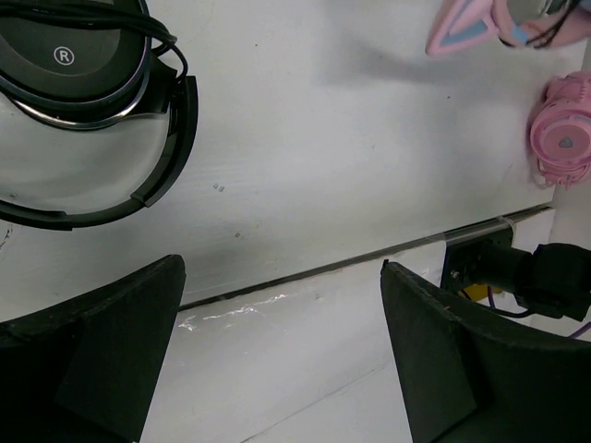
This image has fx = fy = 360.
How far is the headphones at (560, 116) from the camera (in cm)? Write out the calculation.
Real span ≈ 16.0 cm
Opposite edges: (560, 77), (560, 184)
Apparent span = 184 − 77 = 107 px
Depth = focal length × real span / apparent span = 360 × 16.0 / 107 = 53.8 cm
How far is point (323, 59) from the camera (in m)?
0.291
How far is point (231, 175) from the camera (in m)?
0.264
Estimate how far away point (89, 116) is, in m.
0.172
